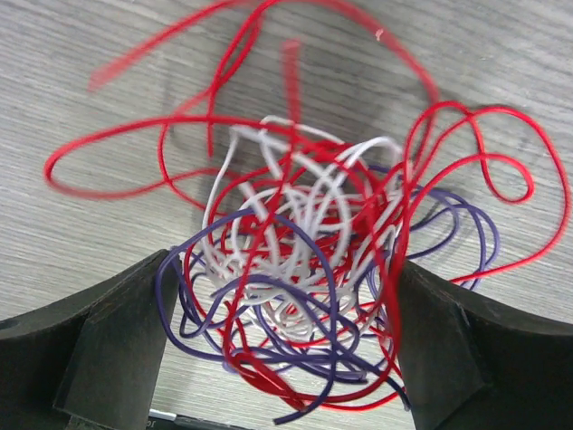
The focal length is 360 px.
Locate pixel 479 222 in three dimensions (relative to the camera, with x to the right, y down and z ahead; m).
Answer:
(0.083, 0.003, 0.153)

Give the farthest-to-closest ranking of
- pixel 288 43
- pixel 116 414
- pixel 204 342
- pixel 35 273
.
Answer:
pixel 204 342 → pixel 35 273 → pixel 288 43 → pixel 116 414

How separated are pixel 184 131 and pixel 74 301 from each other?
7.3 centimetres

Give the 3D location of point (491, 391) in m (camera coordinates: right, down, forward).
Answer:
(0.042, 0.036, 0.071)

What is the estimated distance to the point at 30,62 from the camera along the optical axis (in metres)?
0.12

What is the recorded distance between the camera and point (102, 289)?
101mm

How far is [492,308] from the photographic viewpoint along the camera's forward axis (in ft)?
0.29

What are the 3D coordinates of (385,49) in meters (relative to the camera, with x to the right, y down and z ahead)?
(0.033, -0.055, 0.117)

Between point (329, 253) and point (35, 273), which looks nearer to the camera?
point (329, 253)

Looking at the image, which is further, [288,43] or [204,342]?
[204,342]

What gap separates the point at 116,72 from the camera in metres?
0.12

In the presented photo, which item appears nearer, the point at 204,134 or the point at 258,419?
the point at 204,134

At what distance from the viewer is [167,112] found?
0.13 m

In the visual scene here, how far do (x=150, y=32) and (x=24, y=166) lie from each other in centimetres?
8.3

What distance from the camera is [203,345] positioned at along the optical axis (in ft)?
0.71

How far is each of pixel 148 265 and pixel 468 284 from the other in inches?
5.85

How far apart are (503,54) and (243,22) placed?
0.09 m

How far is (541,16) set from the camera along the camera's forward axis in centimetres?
10.9

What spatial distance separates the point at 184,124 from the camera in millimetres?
135

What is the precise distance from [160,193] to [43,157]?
0.05 meters

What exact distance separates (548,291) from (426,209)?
86 millimetres

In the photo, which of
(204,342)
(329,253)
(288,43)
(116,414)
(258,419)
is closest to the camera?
(116,414)

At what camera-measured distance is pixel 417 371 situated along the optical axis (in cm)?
10.9
